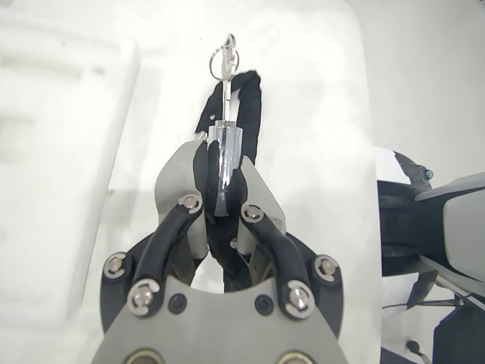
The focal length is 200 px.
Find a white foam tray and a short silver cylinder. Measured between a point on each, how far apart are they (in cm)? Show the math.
White foam tray: at (47, 90), depth ≈ 20.4 cm
Short silver cylinder: at (225, 133), depth ≈ 11.2 cm
Gap in the image plane ≈ 19.4 cm
Depth gap = 20.4 − 11.2 = 9.2 cm
Straight-line distance = √(gap in the image plane² + depth gap²) = √(19.4² + 9.2²) = 21.5 cm
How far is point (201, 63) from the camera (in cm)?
30.0
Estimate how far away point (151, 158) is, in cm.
25.0
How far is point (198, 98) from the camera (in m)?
0.29
